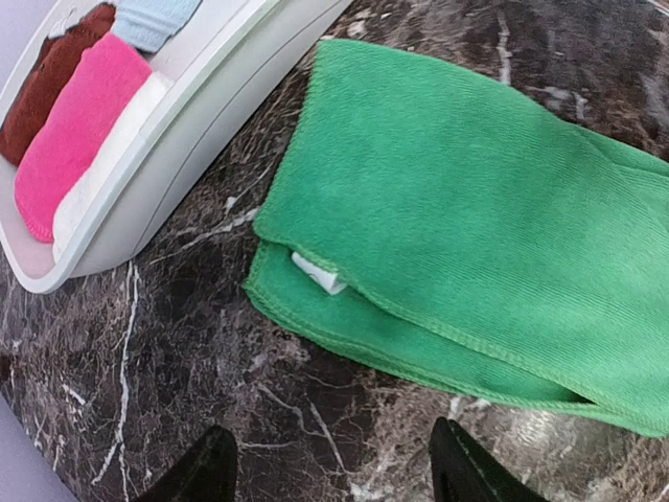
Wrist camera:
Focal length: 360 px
Viewed in portrait after a clockwise quarter-turn, does the brown towel seen at (x=52, y=72) lie toward the top or bottom? Answer in JSON.

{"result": "top"}

Would pulling the cloth seen at (x=493, y=235) to the left bring it closer to the centre of the photo? Answer in JSON.

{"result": "yes"}

